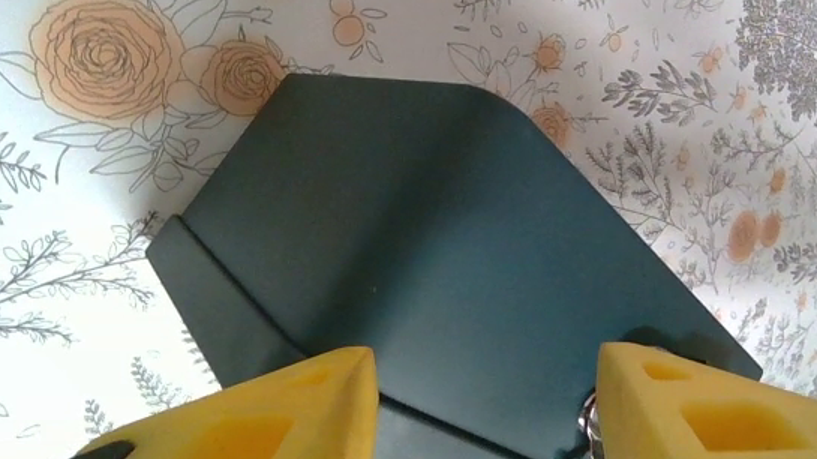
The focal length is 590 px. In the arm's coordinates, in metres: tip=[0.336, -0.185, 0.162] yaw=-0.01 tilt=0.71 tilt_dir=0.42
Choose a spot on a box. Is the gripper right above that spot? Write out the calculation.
Box: at (442, 246)
Spot straight below the gripper: (420, 325)
Gap right in the picture: about 0.006 m
Gap up in the picture: about 0.014 m
Picture right, in the arm's axes = (cos(yaw), sin(yaw)) = (cos(-0.01), sin(-0.01)) = (1.000, -0.010)
Picture up, in the arm's axes = (-sin(yaw), cos(yaw)) = (0.010, 1.000)
Move = gap right * picture right + gap up * picture up = 0.006 * (1.000, -0.010) + 0.014 * (0.010, 1.000) = (0.006, 0.014) m
New position = tip + move = (0.336, -0.185) + (0.006, 0.014) = (0.342, -0.171) m
Length of the move = sqrt(0.006^2 + 0.014^2) = 0.015 m
Lined up (within 0.02 m)? 0.015 < 0.02, so yes
